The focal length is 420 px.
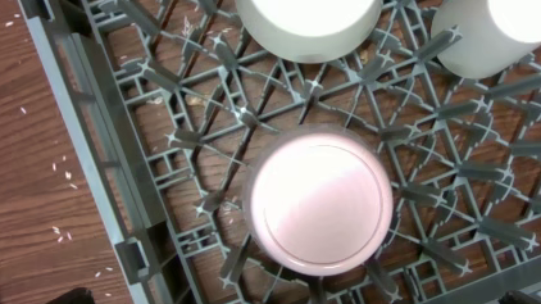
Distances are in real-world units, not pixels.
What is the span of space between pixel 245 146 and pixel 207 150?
0.03m

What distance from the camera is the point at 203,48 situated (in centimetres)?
36.5

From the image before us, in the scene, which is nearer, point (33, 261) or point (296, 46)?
point (296, 46)

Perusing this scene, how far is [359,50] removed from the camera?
36.0cm

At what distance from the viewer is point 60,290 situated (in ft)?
1.26

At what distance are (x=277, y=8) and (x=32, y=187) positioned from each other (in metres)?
0.28

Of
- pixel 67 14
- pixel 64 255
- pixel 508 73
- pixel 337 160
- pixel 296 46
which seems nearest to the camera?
pixel 337 160

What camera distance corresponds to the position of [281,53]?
1.060 feet

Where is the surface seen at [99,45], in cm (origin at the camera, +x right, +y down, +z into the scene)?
(-14.5, -9.0, 36.3)

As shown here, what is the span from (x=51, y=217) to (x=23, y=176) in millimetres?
45

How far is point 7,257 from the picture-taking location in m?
0.39

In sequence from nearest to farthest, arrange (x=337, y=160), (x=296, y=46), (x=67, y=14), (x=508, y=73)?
(x=337, y=160) < (x=296, y=46) < (x=67, y=14) < (x=508, y=73)

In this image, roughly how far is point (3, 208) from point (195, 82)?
20.9 cm

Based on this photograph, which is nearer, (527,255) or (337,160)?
(337,160)

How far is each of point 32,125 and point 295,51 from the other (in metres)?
0.25

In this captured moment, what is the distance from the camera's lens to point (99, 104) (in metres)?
0.32

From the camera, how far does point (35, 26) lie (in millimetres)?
282

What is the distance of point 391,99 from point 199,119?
172 millimetres

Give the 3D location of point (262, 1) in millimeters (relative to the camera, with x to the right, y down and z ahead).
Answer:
(-5, -102, 285)

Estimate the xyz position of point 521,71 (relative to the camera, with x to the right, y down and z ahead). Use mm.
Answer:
(224, -72, 359)

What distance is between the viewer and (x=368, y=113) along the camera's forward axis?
367mm

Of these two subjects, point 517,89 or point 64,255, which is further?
point 64,255

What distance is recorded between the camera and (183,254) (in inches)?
14.37
